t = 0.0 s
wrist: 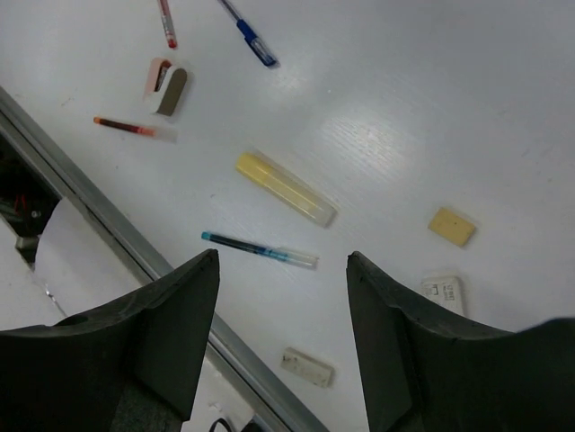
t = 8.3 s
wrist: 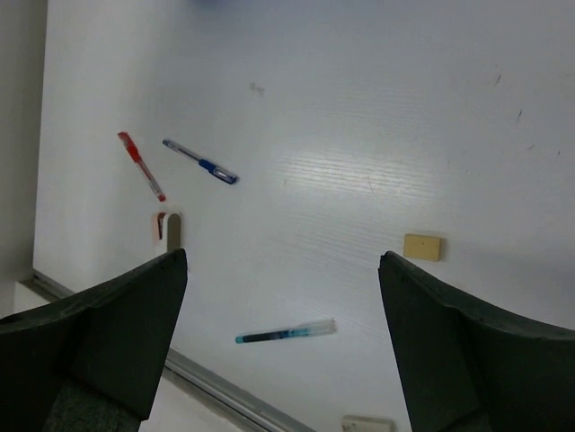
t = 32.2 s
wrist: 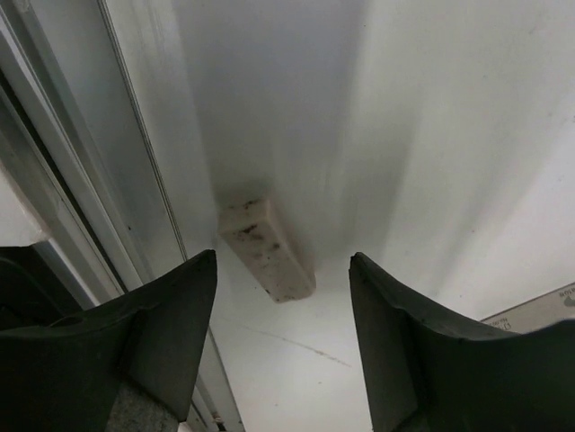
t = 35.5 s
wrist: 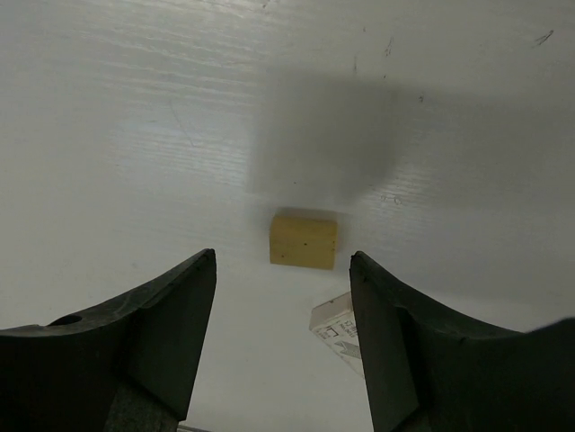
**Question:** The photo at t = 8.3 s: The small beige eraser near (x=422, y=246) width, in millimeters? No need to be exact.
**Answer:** Around 23 mm, I'd say.

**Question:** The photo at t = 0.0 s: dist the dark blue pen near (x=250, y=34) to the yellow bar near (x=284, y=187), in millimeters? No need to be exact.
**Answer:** 170 mm

